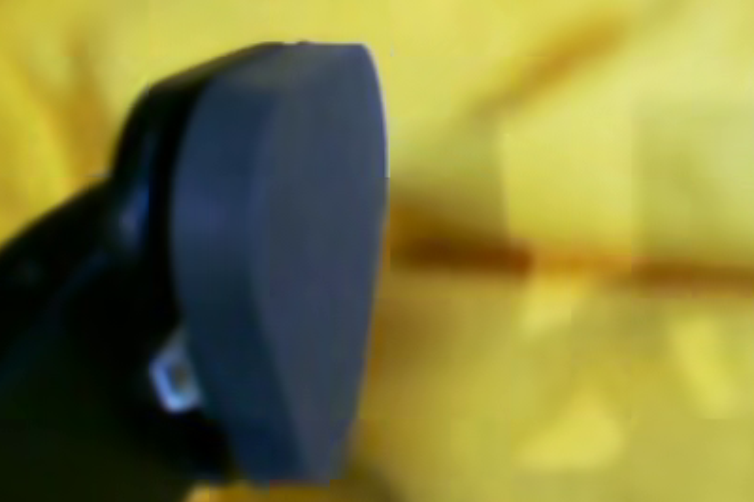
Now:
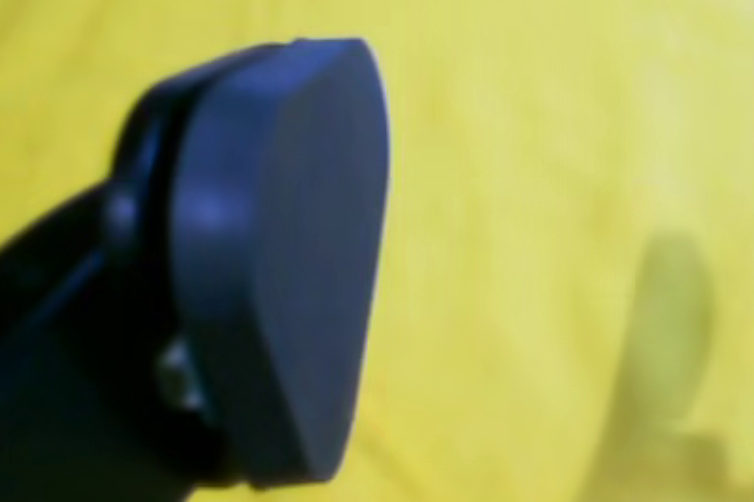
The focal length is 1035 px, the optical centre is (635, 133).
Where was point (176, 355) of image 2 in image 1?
on the gripper
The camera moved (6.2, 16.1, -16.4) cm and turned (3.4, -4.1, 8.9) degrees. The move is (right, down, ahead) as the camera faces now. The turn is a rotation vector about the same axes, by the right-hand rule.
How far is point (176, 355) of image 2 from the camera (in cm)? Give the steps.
Match in image 1: it moves with the camera, so can't triangulate
Estimated depth ≈ 8.1 cm
